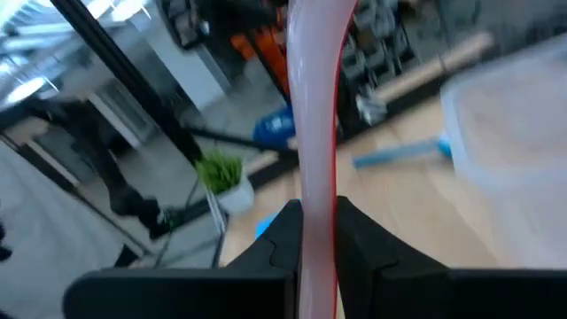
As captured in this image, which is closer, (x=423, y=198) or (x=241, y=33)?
(x=241, y=33)

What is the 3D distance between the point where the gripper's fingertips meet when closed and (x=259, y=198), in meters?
0.589

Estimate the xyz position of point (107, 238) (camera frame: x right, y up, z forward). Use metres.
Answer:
(-1.497, -0.653, 2.399)

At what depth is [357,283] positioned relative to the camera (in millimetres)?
73

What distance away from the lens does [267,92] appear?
278.6 cm

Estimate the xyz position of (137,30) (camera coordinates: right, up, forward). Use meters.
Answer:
(-2.558, 2.270, 4.936)

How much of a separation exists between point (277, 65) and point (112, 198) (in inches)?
79.59

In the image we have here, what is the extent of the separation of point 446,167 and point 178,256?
241.9cm

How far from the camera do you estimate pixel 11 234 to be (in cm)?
179.1

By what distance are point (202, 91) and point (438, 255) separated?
5687mm

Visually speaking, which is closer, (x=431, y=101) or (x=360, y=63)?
(x=431, y=101)

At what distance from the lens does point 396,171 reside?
0.502 meters

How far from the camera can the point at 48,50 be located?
4.127 metres

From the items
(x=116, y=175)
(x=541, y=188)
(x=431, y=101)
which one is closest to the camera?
(x=541, y=188)

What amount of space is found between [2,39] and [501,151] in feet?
16.883

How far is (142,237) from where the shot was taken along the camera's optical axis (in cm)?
279.6

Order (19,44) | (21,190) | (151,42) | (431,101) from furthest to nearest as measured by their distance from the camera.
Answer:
(151,42), (19,44), (21,190), (431,101)

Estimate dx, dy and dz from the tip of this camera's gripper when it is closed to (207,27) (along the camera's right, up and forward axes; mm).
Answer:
(-89, 154, 180)

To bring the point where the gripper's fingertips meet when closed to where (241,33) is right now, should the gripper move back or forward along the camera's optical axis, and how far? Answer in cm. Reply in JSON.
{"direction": "forward", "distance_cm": 18.9}

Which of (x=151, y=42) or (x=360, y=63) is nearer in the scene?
(x=360, y=63)

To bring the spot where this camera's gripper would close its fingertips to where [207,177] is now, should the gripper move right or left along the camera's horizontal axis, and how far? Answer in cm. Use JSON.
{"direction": "left", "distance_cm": 18.0}

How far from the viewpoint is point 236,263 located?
0.061 m

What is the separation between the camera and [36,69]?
166.77 inches

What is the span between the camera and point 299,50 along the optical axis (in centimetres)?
8.6

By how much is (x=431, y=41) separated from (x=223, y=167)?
10.630 feet

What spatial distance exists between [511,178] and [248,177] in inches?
23.42

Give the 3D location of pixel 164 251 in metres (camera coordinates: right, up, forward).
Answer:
(-1.113, -0.827, 2.630)
